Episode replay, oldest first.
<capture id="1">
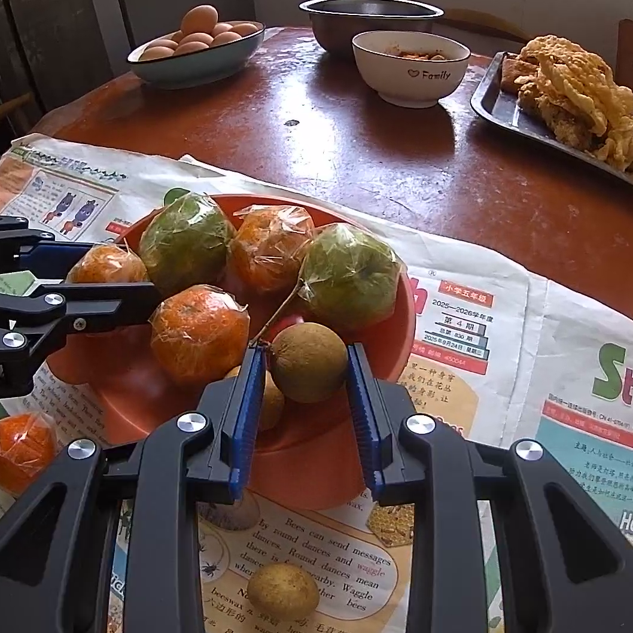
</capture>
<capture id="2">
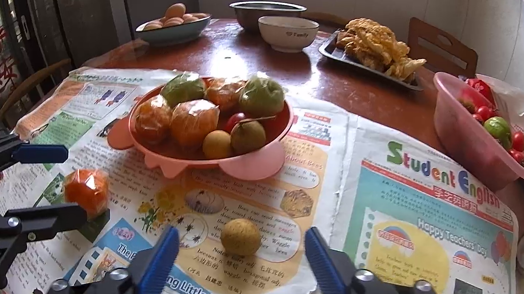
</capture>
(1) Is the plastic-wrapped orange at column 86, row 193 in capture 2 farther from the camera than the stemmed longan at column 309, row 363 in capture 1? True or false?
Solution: True
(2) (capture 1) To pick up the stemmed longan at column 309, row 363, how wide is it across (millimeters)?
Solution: 24
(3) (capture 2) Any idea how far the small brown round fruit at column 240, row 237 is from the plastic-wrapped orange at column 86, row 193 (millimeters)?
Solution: 114
